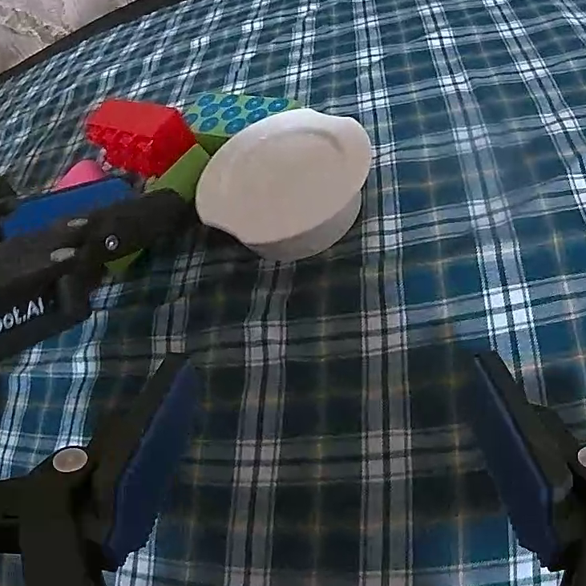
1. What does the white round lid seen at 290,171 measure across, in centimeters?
~6.6 centimeters.
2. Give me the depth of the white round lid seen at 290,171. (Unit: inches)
~6.8 inches.
